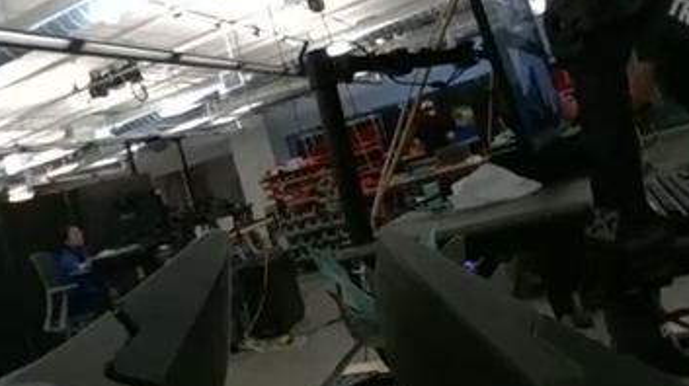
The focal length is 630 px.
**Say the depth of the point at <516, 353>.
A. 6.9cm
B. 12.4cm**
A

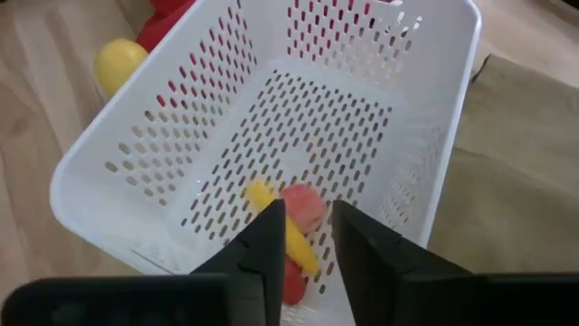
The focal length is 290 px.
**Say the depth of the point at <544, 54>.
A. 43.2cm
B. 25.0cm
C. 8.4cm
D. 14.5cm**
B

